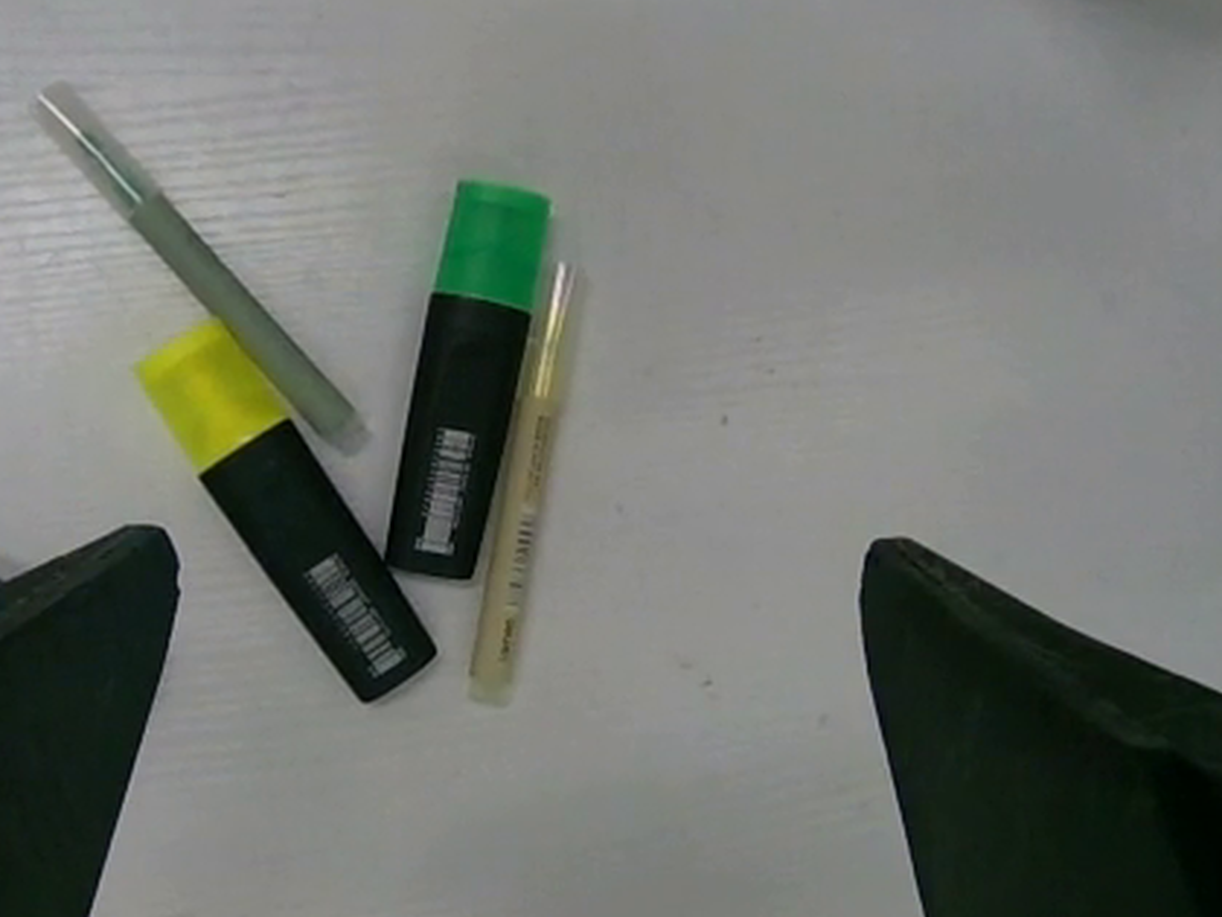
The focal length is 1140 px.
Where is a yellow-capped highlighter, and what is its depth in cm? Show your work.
Pixel: (225, 414)
Opposite edges: (178, 341), (395, 686)
Size in the image = √((395 − 178)² + (686 − 341)²) = 408 px
True size ≈ 10.3 cm
Distance from the camera = focal length × true size ÷ size in the image = 1140 × 10.3 ÷ 408 = 28.8 cm
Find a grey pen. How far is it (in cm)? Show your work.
Pixel: (129, 187)
Opposite edges: (42, 91), (358, 444)
Size in the image = √((358 − 42)² + (444 − 91)²) = 474 px
True size ≈ 12.3 cm
Distance from the camera = focal length × true size ÷ size in the image = 1140 × 12.3 ÷ 474 = 29.6 cm
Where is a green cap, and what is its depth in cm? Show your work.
Pixel: (496, 225)
Opposite edges: (483, 299), (507, 188)
Size in the image = √((507 − 483)² + (299 − 188)²) = 114 px
True size ≈ 3.0 cm
Distance from the camera = focal length × true size ÷ size in the image = 1140 × 3.0 ÷ 114 = 30.0 cm
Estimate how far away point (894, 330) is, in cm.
33.2
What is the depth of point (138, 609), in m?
0.138
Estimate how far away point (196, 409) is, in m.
0.285
